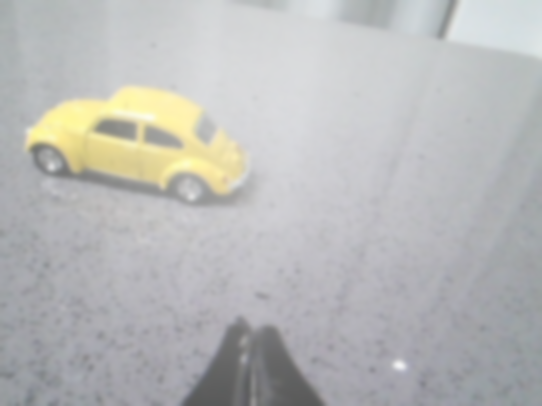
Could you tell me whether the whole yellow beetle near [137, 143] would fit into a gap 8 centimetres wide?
yep
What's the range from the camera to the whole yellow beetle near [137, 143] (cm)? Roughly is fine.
~23 centimetres
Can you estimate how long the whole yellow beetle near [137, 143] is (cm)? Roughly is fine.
~11 centimetres
